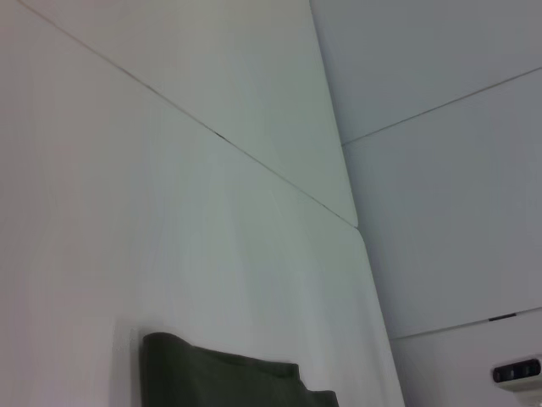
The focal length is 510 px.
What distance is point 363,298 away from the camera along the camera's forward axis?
80.9cm

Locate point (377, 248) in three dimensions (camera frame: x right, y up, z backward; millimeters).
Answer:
(200, -75, -927)

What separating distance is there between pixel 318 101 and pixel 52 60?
63.7 cm

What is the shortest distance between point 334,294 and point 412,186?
318 mm

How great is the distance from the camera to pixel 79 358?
0.956 ft

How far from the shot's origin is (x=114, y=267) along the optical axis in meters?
0.339

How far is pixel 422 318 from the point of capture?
0.867 m

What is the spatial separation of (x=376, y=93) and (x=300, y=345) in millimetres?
594

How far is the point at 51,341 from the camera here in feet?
0.915

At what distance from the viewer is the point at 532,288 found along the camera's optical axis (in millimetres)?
800

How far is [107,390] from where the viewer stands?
0.992 ft

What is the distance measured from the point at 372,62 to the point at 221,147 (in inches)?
22.81

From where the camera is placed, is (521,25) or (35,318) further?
(521,25)

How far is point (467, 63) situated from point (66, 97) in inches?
30.25

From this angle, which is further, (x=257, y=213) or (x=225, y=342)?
(x=257, y=213)

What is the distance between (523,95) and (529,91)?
0.40 inches

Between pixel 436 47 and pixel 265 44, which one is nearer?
pixel 265 44

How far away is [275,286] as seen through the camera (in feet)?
1.784

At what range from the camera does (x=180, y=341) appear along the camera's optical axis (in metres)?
0.343

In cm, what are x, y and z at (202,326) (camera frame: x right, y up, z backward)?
(-4.9, -9.4, -40.4)

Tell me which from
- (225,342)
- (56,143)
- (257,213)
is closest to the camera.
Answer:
(56,143)

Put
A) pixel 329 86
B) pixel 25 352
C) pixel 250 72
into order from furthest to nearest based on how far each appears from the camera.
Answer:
1. pixel 329 86
2. pixel 250 72
3. pixel 25 352

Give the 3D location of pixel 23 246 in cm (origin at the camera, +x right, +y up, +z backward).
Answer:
(-13.1, -2.1, -28.2)
